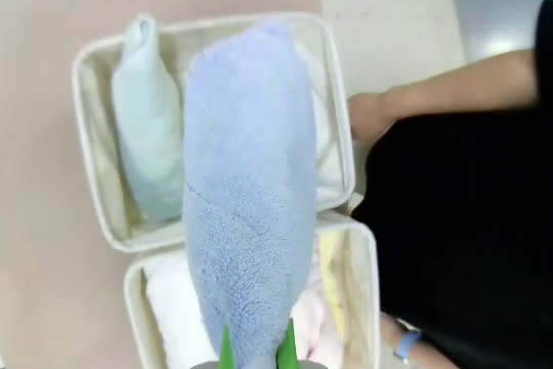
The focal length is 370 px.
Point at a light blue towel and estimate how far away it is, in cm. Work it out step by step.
Location: (249, 208)
Opposite edges: (186, 229), (312, 231)
Size in pixels = √((312 − 186)² + (231 − 229)²) = 126 px
True size ≈ 5.2 cm
Distance from the camera = focal length × true size / size in pixels = 370 × 5.2 / 126 = 15.3 cm
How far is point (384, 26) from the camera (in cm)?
134.9
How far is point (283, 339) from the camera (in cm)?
12.9
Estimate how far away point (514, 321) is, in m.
0.303
